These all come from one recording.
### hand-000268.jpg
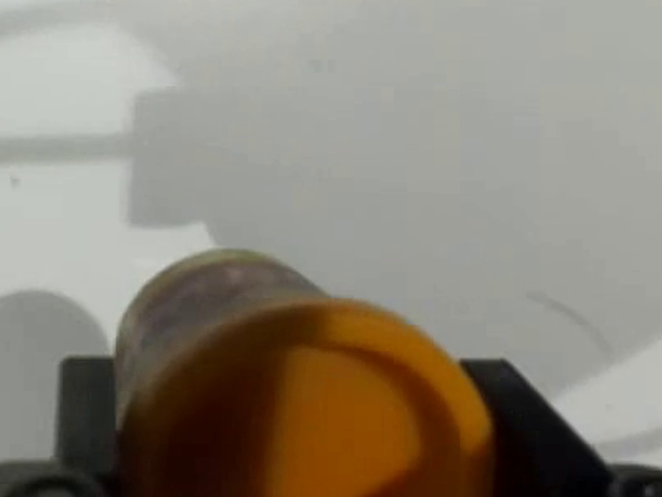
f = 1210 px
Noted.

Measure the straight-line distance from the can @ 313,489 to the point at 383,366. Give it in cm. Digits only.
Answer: 1.7
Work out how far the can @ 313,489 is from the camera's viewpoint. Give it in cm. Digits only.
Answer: 14.9
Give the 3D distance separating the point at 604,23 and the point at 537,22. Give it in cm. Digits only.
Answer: 1.8
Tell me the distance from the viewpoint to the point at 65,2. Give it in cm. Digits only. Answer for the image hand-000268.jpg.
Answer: 27.5
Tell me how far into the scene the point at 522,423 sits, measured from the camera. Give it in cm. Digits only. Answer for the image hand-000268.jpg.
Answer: 15.3
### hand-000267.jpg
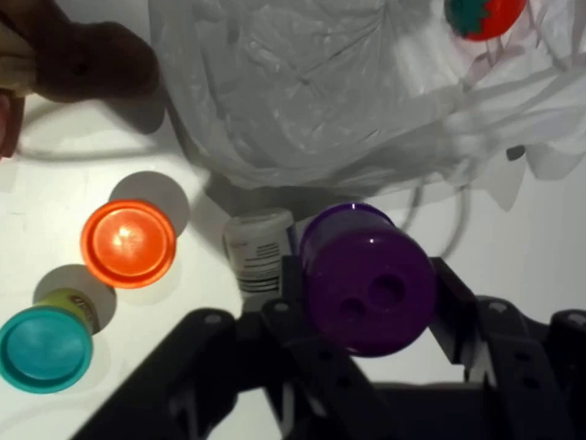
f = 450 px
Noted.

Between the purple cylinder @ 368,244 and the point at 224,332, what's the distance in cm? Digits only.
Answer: 5.7
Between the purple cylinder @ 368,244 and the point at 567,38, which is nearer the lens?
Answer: purple cylinder @ 368,244
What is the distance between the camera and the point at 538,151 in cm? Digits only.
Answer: 29.1
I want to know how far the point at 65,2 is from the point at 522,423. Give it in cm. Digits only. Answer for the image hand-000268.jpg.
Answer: 16.6
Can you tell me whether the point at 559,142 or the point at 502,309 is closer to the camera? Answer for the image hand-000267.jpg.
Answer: point at 502,309
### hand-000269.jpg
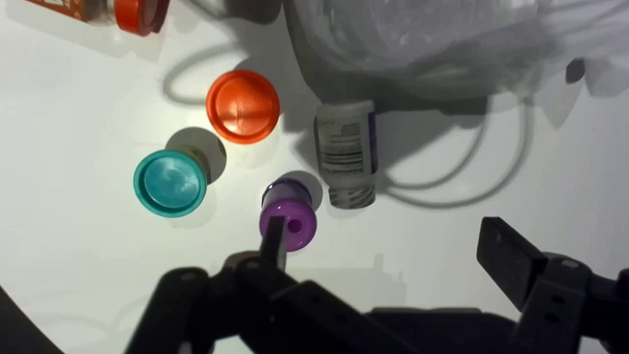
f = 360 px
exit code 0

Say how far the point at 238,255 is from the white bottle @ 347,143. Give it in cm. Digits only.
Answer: 15.7
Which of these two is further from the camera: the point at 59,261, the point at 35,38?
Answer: point at 59,261
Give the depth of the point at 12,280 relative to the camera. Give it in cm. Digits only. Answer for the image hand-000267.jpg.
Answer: 28.4
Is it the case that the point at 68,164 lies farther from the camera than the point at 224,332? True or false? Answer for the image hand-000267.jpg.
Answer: true
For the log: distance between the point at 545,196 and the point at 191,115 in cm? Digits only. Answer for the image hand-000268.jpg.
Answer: 9.4
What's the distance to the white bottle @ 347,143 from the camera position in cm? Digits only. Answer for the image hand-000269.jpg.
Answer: 27.3
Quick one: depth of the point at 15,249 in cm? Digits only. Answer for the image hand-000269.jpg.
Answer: 32.0
